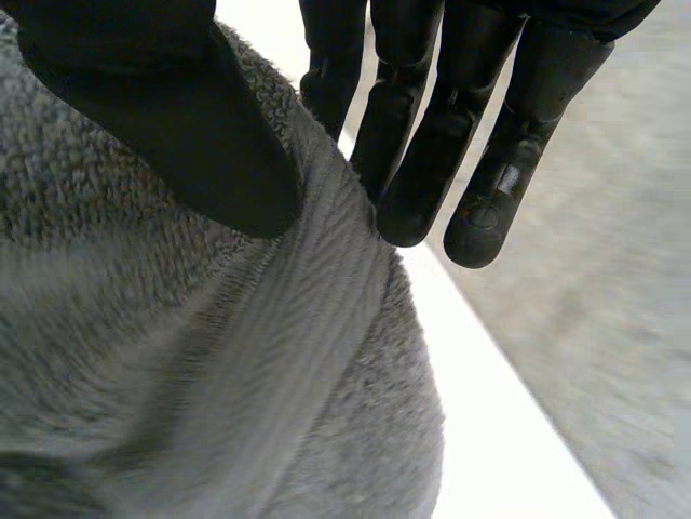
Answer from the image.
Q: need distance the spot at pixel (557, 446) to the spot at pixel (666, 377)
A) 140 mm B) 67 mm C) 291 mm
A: A) 140 mm
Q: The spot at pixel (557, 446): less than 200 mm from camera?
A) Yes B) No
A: B) No
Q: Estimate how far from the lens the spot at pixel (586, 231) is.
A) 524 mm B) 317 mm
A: A) 524 mm
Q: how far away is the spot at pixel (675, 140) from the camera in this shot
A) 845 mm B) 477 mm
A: B) 477 mm
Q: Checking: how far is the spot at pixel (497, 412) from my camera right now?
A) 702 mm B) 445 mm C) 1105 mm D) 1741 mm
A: B) 445 mm
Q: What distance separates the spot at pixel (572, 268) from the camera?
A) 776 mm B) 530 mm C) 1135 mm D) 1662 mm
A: B) 530 mm
